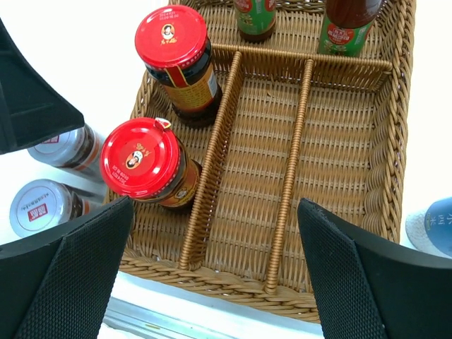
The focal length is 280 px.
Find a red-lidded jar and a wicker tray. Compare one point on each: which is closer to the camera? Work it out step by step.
Red-lidded jar: at (173, 46), depth ≈ 23.8 cm
Wicker tray: at (309, 126), depth ≈ 34.4 cm
Depths: 23.8 < 34.4
Closer to the camera: red-lidded jar
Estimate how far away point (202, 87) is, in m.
0.29
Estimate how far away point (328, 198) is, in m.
0.32
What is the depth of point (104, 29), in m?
0.44
